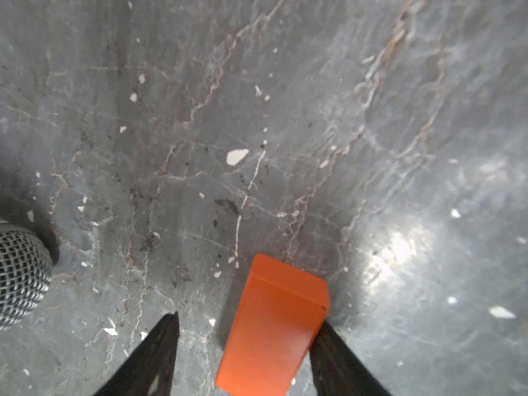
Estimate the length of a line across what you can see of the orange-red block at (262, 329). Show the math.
Physical span ~ 2.9 cm
Edge pixels: (234, 320), (309, 345)
Span in pixels = sqrt((309 - 234)**2 + (345 - 320)**2) = 79 px
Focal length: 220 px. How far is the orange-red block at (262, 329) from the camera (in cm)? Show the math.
Distance from the camera = focal length * physical span / span in pixels = 220 * 2.9 / 79 = 8.1 cm
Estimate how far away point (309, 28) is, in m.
0.067
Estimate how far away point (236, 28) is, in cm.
7.2
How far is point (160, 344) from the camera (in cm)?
7.3
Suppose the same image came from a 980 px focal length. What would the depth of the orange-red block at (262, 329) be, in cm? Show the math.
Distance from the camera = focal length * physical span / span in pixels = 980 * 2.9 / 79 = 36.0 cm
